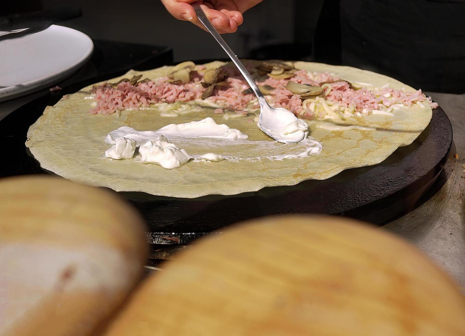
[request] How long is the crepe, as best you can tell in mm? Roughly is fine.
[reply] 341
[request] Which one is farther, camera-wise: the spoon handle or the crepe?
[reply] spoon handle
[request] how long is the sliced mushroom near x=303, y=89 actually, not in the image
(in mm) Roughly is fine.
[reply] 38
